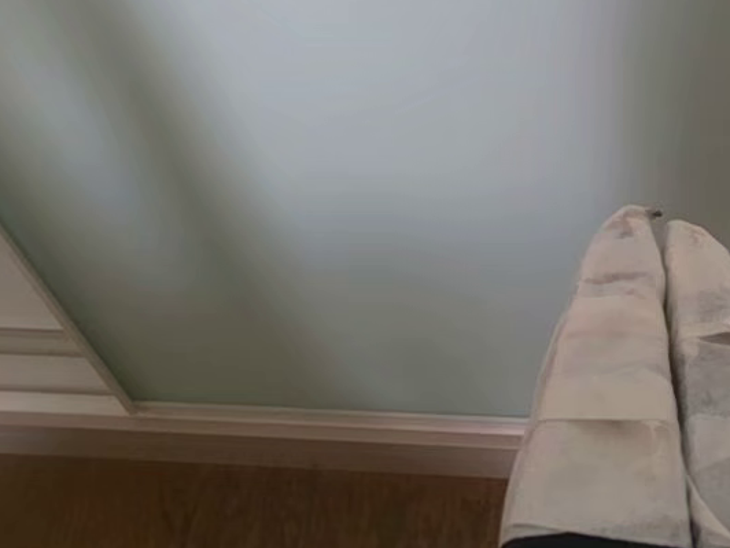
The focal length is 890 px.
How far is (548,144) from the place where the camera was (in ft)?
1.790

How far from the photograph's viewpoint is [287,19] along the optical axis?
51.6 centimetres

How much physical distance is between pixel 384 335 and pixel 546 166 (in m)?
0.244

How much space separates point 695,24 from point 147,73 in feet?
1.063

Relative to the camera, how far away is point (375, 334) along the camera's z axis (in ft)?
2.461

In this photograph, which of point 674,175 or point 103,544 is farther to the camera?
point 103,544

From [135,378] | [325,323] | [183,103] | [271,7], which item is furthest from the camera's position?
[135,378]

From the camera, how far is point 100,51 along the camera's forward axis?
1.858 feet

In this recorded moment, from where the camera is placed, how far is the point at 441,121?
0.549m

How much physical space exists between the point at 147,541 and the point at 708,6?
72.2 centimetres

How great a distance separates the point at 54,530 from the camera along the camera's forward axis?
93.9 centimetres

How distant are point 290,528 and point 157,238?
338 millimetres

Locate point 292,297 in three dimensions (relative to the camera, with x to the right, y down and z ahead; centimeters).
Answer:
(-5.3, 1.8, 72.8)

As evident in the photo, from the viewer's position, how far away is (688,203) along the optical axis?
21.83 inches

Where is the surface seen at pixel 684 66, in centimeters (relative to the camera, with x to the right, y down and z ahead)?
(17.8, -11.8, 47.5)

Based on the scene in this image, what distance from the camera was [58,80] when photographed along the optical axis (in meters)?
0.593

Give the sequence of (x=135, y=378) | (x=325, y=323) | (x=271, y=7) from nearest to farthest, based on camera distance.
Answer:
(x=271, y=7), (x=325, y=323), (x=135, y=378)

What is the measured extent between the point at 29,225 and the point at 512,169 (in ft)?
1.206

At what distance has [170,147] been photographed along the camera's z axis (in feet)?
2.031

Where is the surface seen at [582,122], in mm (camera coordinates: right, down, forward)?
(131, -92, 525)

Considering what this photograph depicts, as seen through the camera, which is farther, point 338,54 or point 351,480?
point 351,480

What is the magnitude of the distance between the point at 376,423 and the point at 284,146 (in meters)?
0.350

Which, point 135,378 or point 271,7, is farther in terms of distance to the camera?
point 135,378
